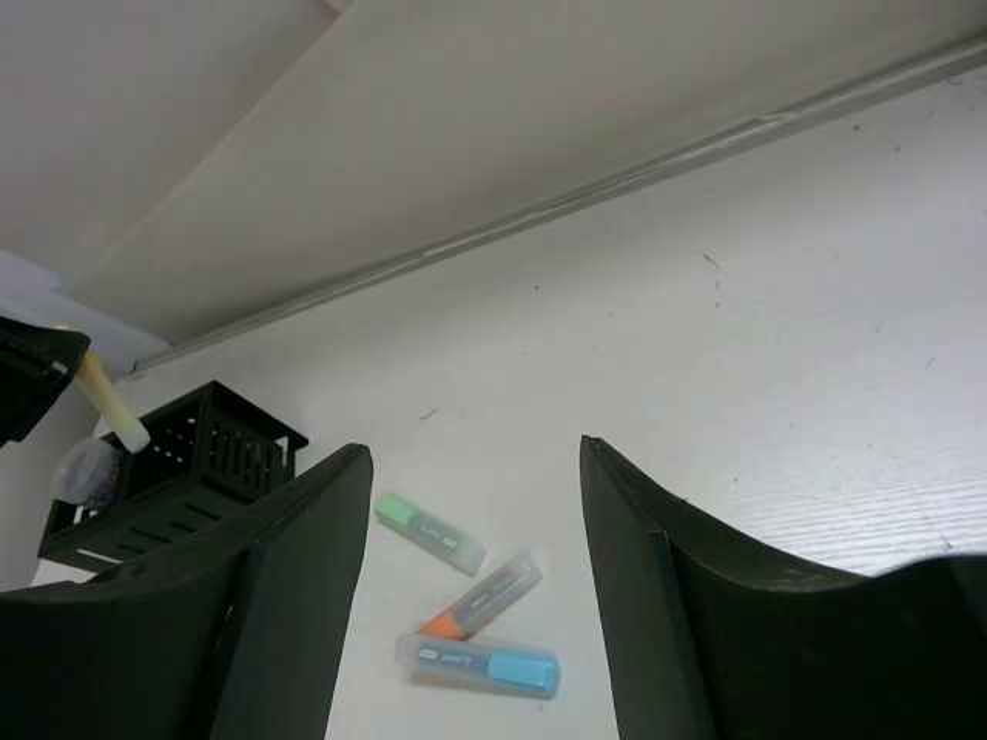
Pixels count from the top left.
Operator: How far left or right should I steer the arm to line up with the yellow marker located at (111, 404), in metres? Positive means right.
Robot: -0.293
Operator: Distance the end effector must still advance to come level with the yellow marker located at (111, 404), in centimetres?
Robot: 20.4
